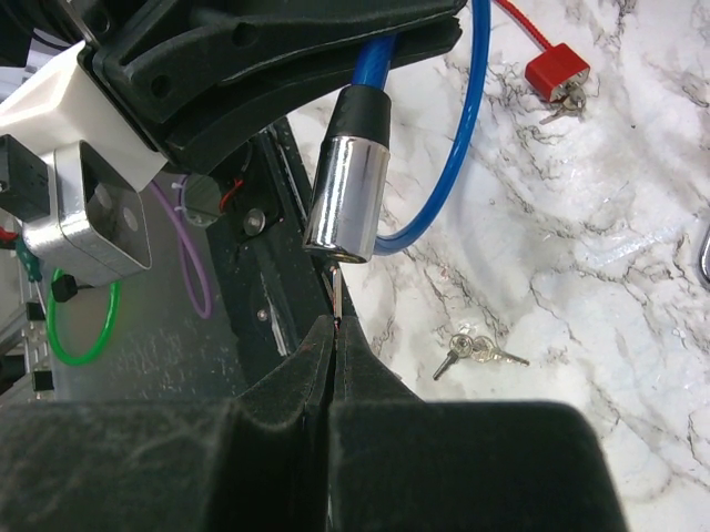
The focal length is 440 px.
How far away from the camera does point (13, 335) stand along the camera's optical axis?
710mm

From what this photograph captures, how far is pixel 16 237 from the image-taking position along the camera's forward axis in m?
0.78

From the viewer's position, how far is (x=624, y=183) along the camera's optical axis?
0.987ft

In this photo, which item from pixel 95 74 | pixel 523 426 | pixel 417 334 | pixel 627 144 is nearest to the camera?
pixel 523 426

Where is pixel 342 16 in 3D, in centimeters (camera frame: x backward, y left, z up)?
(-15.0, 0.5, 8.7)

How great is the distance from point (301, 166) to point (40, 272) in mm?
549

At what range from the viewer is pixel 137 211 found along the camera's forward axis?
18.0cm

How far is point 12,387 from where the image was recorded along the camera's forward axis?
26.43 inches

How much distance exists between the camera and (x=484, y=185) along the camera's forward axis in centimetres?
35.3

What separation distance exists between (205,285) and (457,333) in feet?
0.80

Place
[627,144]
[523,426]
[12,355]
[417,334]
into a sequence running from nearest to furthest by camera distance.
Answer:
1. [523,426]
2. [627,144]
3. [417,334]
4. [12,355]

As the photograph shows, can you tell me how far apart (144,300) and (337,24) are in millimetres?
510

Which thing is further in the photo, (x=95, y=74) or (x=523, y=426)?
(x=95, y=74)

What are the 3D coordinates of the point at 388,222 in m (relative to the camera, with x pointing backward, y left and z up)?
(-0.394, -0.028, 0.042)

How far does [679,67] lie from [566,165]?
0.09 meters

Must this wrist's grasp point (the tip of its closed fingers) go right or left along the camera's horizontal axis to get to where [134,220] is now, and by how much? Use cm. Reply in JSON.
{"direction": "left", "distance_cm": 8.4}

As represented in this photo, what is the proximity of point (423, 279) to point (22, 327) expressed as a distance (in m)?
0.69

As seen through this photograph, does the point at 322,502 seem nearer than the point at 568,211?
Yes

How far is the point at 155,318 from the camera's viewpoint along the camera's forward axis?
0.55m

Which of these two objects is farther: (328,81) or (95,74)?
(328,81)

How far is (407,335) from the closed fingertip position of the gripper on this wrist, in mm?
230

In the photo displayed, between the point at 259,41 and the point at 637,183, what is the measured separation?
0.27 meters

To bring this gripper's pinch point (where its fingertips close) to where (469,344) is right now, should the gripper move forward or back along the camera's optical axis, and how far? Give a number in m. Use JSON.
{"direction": "forward", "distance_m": 0.192}

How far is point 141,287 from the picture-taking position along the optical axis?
0.57 metres

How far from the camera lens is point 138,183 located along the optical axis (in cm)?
18.5

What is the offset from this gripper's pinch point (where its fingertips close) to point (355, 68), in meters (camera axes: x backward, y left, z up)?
(-0.011, -0.005, 0.093)

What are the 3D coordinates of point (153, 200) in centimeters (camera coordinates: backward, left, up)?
(-57.9, 27.3, 9.1)
